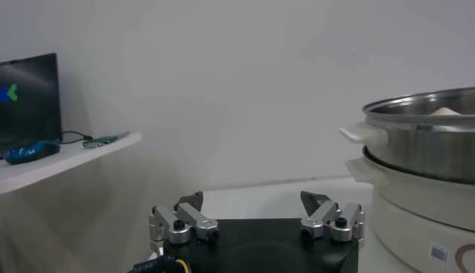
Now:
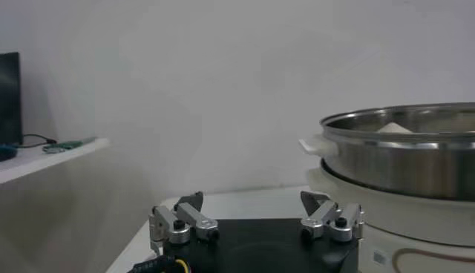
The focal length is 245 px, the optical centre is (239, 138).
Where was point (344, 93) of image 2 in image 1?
[381, 79]
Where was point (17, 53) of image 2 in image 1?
[54, 54]
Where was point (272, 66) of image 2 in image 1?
[303, 54]
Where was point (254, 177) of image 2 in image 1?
[285, 170]
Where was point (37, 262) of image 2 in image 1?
[79, 251]
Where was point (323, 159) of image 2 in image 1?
[366, 149]
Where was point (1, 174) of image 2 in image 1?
[50, 167]
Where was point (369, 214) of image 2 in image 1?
[426, 206]
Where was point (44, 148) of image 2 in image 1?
[83, 143]
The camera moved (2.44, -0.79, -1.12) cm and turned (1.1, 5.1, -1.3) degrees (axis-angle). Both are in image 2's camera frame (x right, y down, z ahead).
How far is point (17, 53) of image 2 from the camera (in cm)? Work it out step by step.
In image 1: (54, 54)
Lens distortion: small
With the camera's turn undone = (54, 54) rotated by (-1.1, -5.1, 1.3) degrees = (21, 48)
Shift in y = 48 - 53 = -5 px, too small to triangulate
Depth by eye ≈ 65.7 cm
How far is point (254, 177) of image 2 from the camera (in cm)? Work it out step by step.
In image 1: (285, 170)
Lens distortion: small
With the camera's turn undone = (285, 170) rotated by (-1.1, -5.1, 1.3) degrees = (262, 175)
Shift in x = 262 - 254 = 8 px, too small to triangulate
Depth by eye ≈ 72.5 cm
